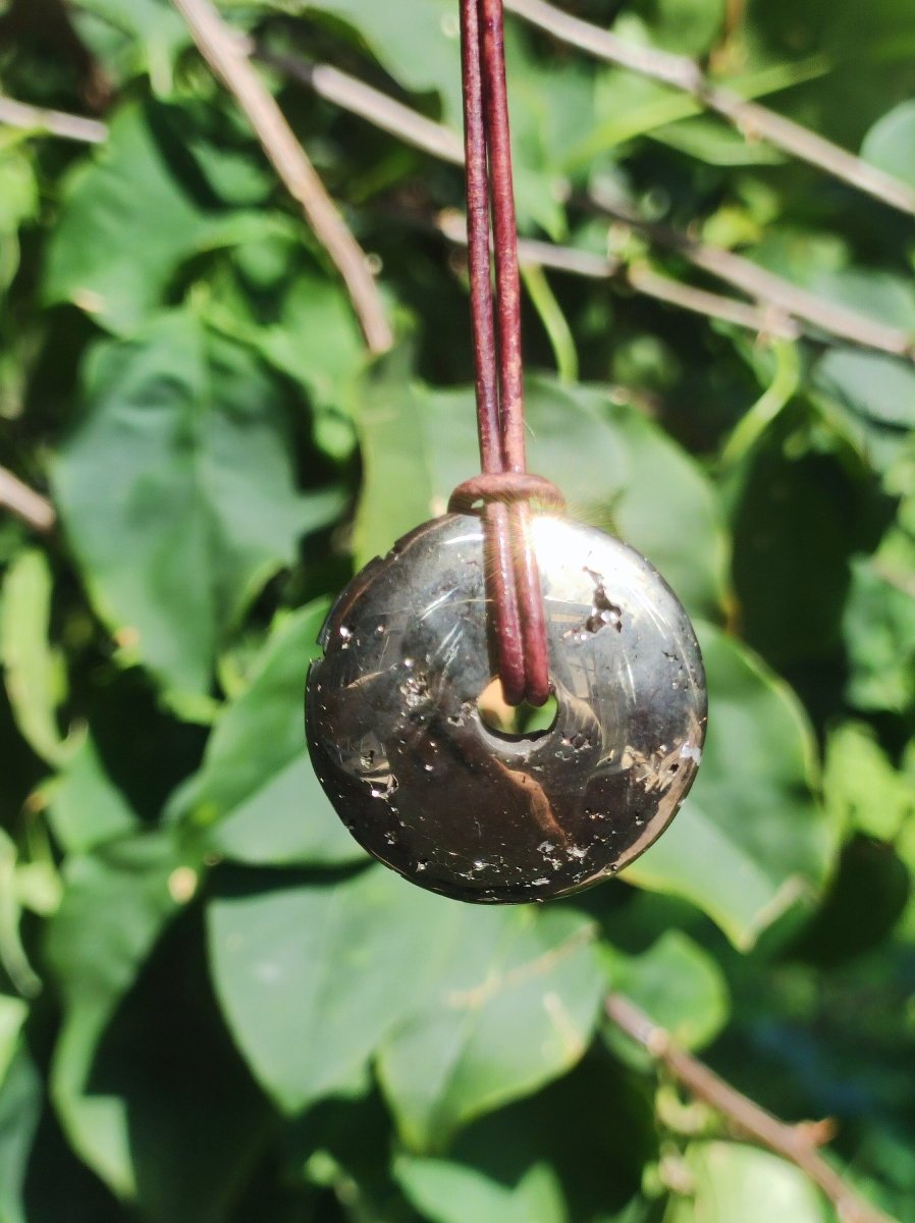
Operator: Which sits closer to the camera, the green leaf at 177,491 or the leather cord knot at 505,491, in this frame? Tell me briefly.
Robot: Going with the leather cord knot.
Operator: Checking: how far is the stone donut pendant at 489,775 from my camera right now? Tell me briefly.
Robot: I'd estimate 0.139 metres.
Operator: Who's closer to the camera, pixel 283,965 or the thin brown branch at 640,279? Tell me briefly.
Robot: Pixel 283,965, it seems.
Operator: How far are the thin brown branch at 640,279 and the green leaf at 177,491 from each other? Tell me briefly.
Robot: Best guess: 0.077 metres.
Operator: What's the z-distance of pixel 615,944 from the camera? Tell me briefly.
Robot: About 0.249 metres from the camera.
